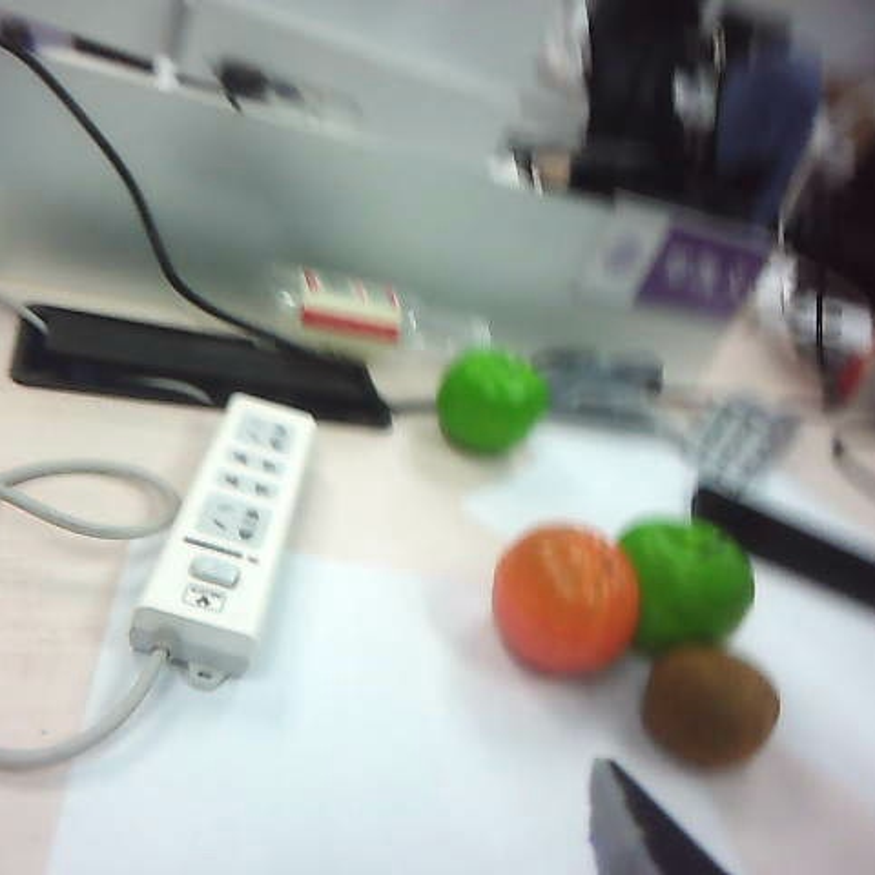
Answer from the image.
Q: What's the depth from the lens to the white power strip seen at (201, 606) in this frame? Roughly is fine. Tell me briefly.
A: It's 0.36 m away.
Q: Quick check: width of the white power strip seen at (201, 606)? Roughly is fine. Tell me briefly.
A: Close to 0.05 m.
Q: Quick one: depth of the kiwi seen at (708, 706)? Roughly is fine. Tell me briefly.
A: Around 0.40 m.
